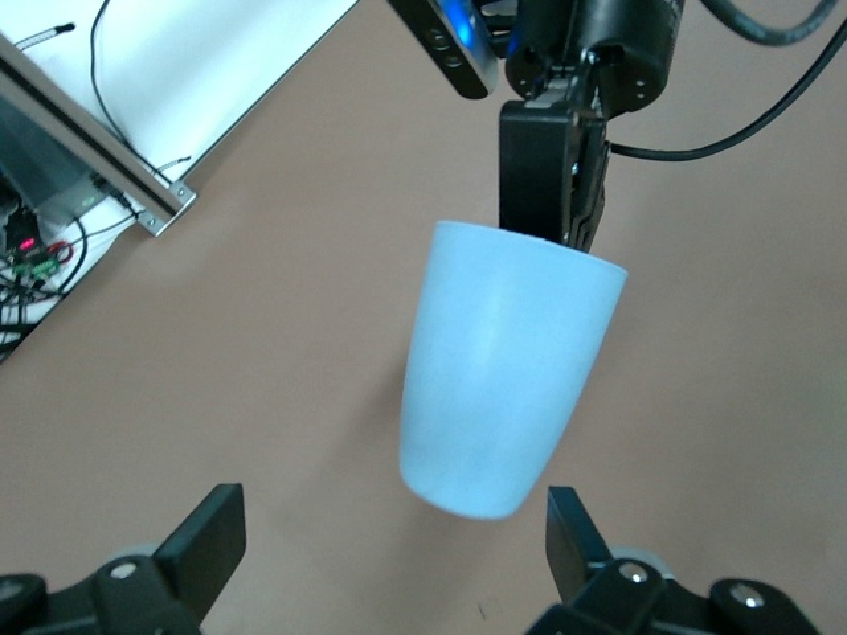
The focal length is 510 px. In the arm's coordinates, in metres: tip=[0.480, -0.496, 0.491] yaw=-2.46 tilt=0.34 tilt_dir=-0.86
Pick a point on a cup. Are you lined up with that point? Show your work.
Cup: at (516, 307)
Where the gripper would land: (410, 494)
Error right in the picture ≈ 0.050 m
Error up in the picture ≈ 0.083 m
Picture right, in the arm's axes = (cos(yaw), sin(yaw)) = (cos(-2.46), sin(-2.46)) = (-0.777, -0.630)
Picture up, in the arm's axes = (-sin(yaw), cos(yaw)) = (0.630, -0.777)
Move = error right × picture right + error up × picture up = 0.050 × (-0.777, -0.630) + 0.083 × (0.630, -0.777) = (0.013, -0.096) m
New position = tip + move = (0.480, -0.496) + (0.013, -0.096) = (0.493, -0.592) m
Distance to move = √(0.013² + (-0.096)²) = 0.097 m
Lined up (within 0.02 m)? 0.097 ≥ 0.02, so no
